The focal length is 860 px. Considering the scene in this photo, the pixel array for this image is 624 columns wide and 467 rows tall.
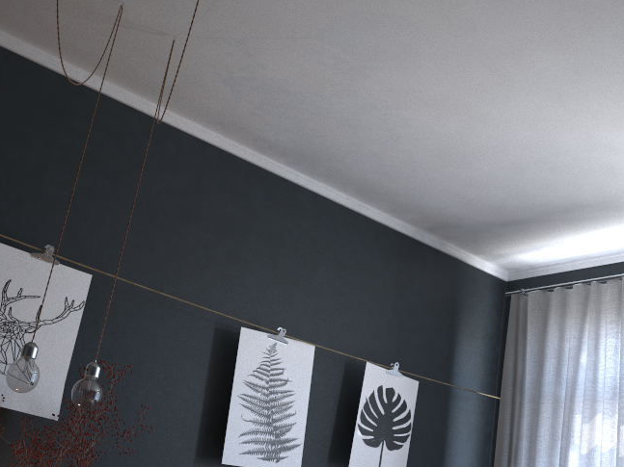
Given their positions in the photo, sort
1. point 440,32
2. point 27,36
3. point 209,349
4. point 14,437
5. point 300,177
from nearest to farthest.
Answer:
point 440,32 < point 14,437 < point 27,36 < point 209,349 < point 300,177

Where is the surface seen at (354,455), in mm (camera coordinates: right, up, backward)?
(221, -1161, -4439)

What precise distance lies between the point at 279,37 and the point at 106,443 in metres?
1.90

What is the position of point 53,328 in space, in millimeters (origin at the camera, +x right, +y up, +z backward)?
(-1092, -403, -3575)

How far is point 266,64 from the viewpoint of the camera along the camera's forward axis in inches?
145

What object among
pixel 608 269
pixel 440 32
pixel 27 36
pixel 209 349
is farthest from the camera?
pixel 608 269

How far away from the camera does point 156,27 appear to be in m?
3.53

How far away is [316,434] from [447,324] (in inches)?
47.5

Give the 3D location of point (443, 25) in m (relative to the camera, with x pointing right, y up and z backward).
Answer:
(0.49, 0.78, -3.22)

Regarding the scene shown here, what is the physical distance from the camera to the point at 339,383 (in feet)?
15.1

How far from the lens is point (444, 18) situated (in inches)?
125

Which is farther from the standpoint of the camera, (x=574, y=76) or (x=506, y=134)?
(x=506, y=134)

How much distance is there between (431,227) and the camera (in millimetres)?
5103

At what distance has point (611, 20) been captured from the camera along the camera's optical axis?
304 centimetres

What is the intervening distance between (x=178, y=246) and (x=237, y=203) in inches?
17.0

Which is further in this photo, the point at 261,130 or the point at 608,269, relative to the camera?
the point at 608,269

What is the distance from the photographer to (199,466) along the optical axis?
13.1 ft

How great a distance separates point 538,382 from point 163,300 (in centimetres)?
227

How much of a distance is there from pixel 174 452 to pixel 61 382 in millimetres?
677

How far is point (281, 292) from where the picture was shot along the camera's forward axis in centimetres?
447

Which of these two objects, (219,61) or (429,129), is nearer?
(219,61)

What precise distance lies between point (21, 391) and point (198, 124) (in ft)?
6.09

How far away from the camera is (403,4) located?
3.14 metres
